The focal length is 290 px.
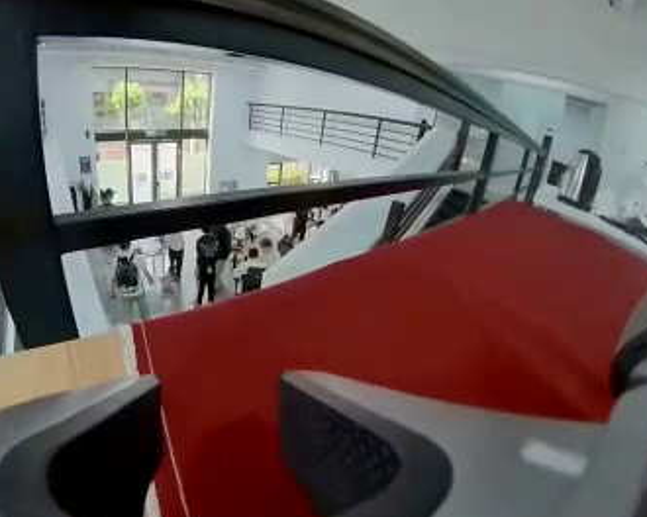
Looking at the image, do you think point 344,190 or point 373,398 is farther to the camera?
point 344,190

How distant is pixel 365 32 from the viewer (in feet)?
1.045

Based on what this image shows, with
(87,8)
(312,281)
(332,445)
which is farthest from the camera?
(312,281)

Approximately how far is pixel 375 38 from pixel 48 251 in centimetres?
44.0

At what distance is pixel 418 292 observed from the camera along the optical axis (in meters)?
0.295

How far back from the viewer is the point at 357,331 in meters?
0.222

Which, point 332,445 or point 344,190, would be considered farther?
point 344,190

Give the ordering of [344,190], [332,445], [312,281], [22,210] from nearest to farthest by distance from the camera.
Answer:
[332,445]
[22,210]
[312,281]
[344,190]

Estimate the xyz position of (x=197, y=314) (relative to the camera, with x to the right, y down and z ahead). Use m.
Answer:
(-0.087, 0.042, 0.196)

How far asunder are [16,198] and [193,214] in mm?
181

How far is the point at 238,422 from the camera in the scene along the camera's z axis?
0.136 metres

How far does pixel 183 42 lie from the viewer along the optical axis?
7.14 inches

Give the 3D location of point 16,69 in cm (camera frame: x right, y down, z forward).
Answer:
(-19.3, -12.9, 10.2)

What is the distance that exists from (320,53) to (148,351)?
326mm

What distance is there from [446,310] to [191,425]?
228 millimetres

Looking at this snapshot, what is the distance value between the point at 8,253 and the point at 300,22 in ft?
1.130

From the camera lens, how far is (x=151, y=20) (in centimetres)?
15.4

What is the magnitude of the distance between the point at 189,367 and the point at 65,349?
0.078 metres

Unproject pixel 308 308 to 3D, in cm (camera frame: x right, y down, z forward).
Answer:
(-1.1, 3.9, 23.6)

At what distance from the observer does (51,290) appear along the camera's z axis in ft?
0.620

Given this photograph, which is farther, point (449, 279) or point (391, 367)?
point (449, 279)

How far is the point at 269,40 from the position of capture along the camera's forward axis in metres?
0.235

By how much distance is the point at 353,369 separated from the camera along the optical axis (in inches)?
7.25
